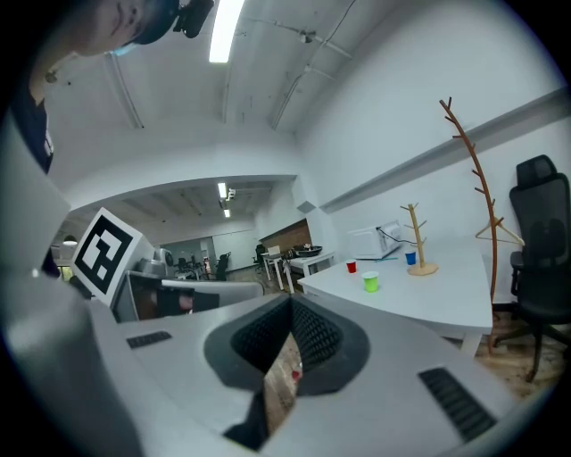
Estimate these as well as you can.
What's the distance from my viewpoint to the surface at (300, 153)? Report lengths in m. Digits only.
2.381
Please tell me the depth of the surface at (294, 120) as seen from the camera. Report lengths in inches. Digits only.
83.5
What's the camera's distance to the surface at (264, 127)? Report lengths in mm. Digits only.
2155
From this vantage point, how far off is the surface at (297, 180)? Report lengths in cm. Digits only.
230.1
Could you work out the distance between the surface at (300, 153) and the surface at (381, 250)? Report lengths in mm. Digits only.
2243
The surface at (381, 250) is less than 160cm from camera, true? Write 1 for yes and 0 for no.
1
